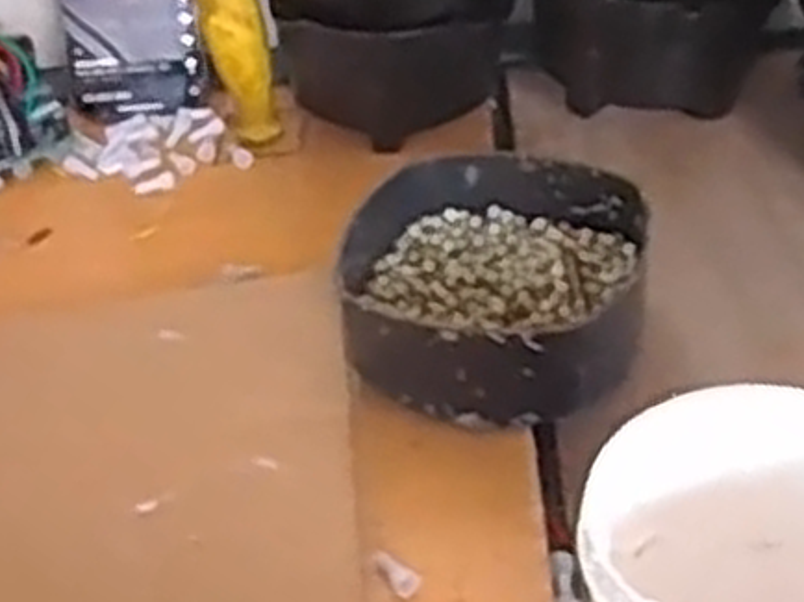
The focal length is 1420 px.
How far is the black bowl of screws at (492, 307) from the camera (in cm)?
57.7
